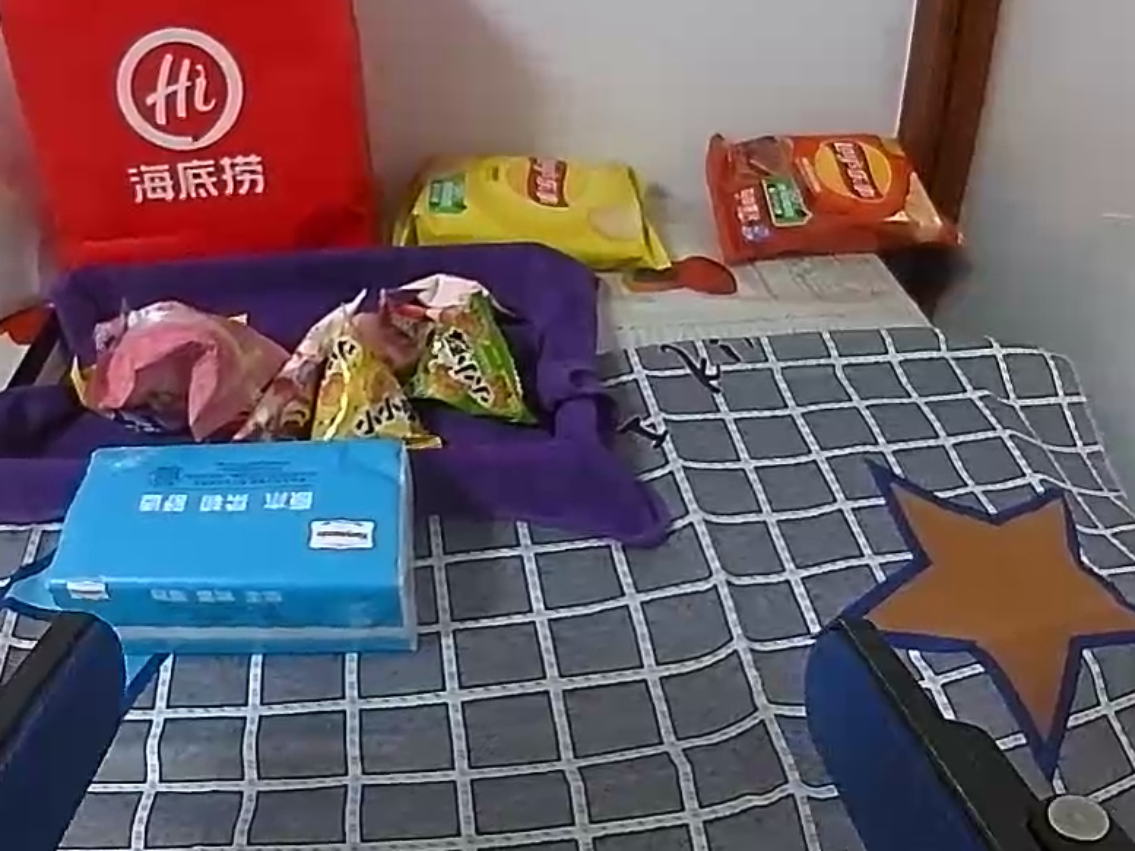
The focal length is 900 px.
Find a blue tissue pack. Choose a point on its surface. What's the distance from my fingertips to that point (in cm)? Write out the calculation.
Where the fingertips would meet: pixel (473, 624), depth ~ 12.9 cm
Blue tissue pack: pixel (193, 546), depth ~ 35.9 cm
Forward = object depth - fingertip depth = 35.9 - 12.9 = 23.0 cm
Right of the fingertips ~ -11.5 cm
Down from the fingertips ~ 3.4 cm
Total distance = sqrt(forward**2 + right**2 + down**2) = sqrt(23.0**2 + (-11.5)**2 + 3.4**2) = 25.9 cm
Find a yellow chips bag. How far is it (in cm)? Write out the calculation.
Position in the image: (582, 210)
Opposite edges: (412, 201), (648, 220)
Size in pixels = sqrt((648 - 412)**2 + (220 - 201)**2) = 237 px
Actual size ~ 16.8 cm
Distance = focal length * actual size / size in pixels = 900 * 16.8 / 237 = 63.8 cm
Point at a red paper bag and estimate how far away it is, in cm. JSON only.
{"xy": [184, 45], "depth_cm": 51.7}
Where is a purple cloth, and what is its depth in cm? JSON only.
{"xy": [13, 454], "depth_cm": 46.4}
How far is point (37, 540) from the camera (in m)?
0.43
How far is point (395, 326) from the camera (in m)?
0.50
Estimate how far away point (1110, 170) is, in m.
0.48
